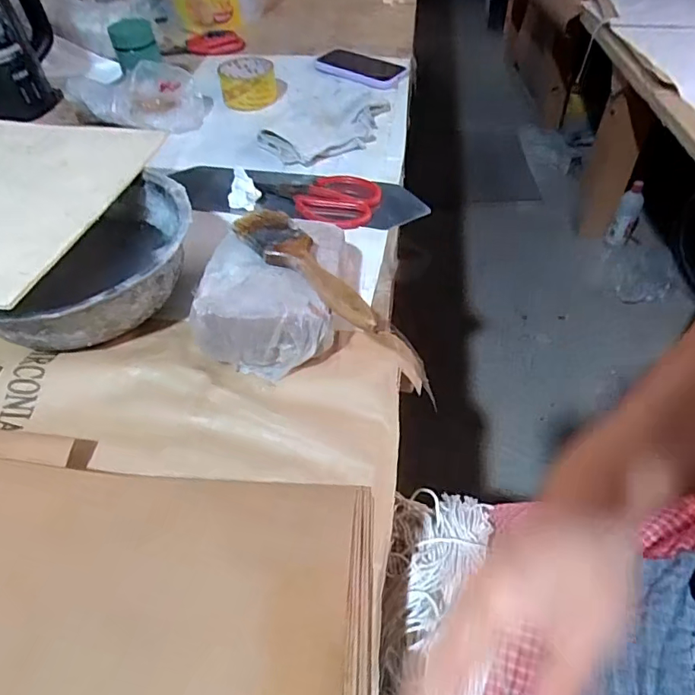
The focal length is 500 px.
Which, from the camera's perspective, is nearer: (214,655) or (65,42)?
(214,655)

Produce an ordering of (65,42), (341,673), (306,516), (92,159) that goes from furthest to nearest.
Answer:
(65,42) > (92,159) > (306,516) > (341,673)

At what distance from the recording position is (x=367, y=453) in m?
0.377

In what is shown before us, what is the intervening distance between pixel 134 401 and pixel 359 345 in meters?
0.190

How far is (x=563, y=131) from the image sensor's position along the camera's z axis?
2030mm

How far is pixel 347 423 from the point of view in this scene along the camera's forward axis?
1.290 feet

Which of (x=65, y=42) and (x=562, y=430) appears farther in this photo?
(x=562, y=430)

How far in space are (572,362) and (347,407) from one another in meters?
1.047

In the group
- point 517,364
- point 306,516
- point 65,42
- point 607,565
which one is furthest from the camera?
point 517,364

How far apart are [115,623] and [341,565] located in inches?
5.11

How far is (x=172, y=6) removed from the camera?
3.536ft

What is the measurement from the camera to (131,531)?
0.303m

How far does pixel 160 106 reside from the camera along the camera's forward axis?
0.711m

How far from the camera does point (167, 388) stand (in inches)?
16.32

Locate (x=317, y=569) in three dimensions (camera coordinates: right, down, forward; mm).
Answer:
(-18, 134, 304)

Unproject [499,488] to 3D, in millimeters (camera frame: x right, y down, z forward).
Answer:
(315, 291, 1040)

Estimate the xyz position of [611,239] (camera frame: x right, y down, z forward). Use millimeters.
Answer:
(798, -325, 1521)

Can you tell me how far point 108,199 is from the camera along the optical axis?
47.4 centimetres

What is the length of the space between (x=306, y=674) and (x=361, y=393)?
0.199 metres

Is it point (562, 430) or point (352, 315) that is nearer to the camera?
point (352, 315)

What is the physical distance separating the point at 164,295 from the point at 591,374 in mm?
1108

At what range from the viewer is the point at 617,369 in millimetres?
1242

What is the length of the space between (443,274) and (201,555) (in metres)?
1.510
